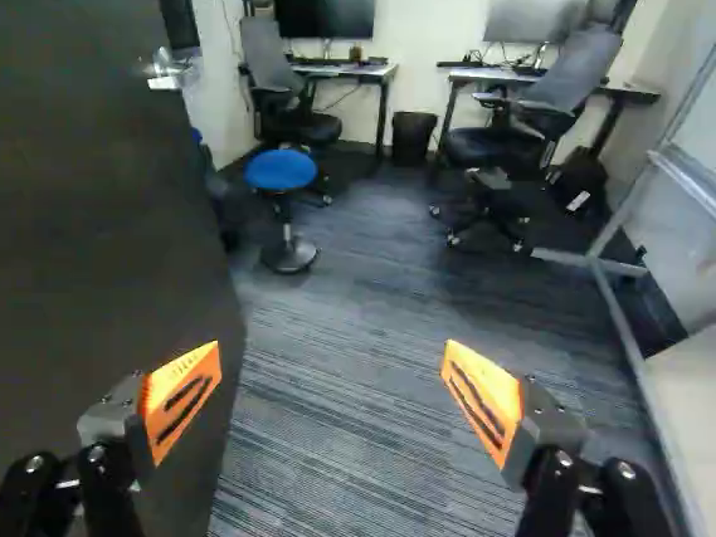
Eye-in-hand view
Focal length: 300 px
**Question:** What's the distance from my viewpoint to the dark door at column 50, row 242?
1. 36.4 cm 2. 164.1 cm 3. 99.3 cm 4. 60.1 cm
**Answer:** 1

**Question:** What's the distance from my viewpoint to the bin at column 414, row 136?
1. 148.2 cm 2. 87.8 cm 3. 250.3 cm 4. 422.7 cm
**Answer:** 3

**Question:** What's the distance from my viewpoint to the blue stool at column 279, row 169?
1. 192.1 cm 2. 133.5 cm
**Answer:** 2

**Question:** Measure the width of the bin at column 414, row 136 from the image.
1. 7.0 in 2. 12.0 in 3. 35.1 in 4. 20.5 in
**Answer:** 2

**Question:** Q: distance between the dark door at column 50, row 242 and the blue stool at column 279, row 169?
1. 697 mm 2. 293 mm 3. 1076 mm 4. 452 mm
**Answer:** 3

